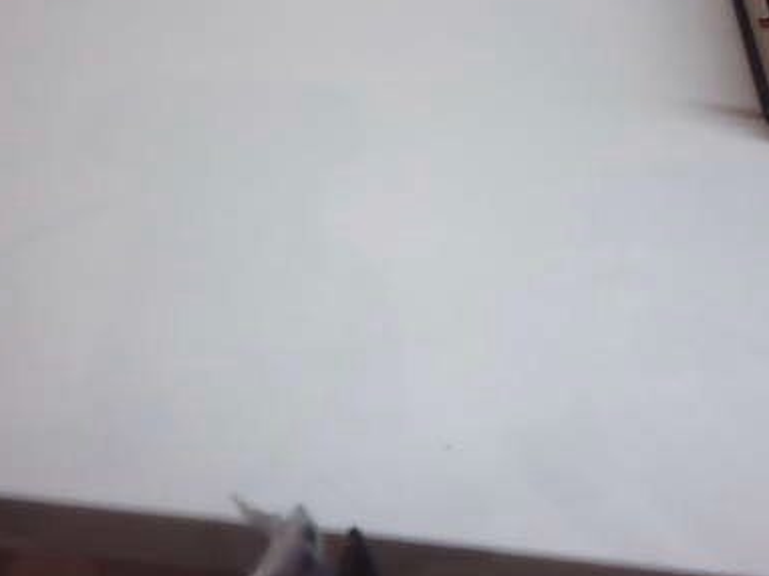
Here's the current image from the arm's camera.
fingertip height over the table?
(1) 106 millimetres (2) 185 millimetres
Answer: (1)
